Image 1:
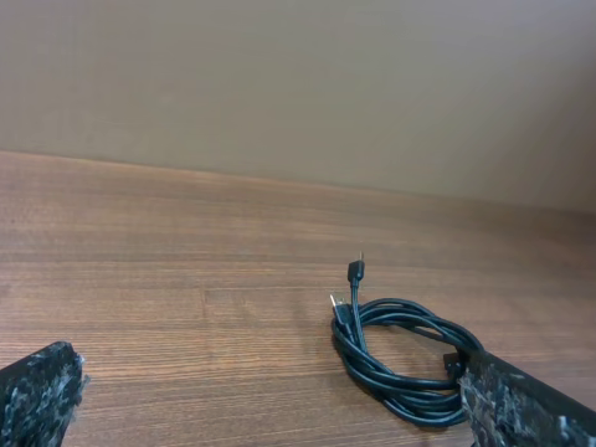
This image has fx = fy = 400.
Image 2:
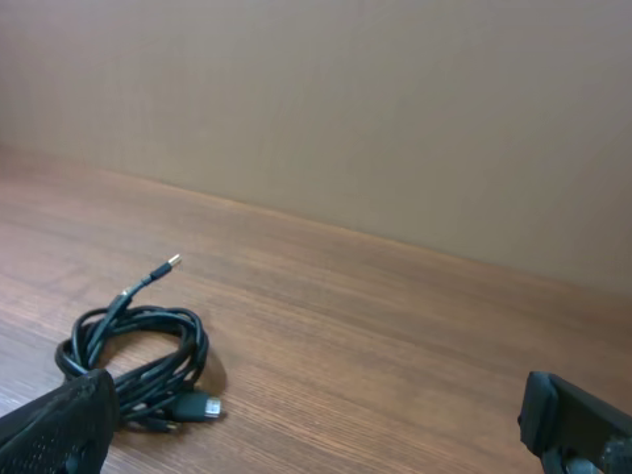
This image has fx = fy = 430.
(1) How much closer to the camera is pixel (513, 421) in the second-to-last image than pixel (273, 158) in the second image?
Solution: 58.9 centimetres
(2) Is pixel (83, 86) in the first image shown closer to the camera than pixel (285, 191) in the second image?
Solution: yes
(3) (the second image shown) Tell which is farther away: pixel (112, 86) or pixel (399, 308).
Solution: pixel (112, 86)
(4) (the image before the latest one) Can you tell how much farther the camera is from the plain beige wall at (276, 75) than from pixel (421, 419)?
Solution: 27.3 centimetres
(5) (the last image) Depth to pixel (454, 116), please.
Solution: 55.1 centimetres
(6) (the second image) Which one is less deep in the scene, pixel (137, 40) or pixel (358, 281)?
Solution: pixel (358, 281)
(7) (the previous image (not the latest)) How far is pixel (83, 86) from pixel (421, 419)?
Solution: 54.0 centimetres
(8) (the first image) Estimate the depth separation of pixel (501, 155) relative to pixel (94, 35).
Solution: 28.2 centimetres
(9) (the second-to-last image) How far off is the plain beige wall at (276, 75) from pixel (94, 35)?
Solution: 24.1 centimetres
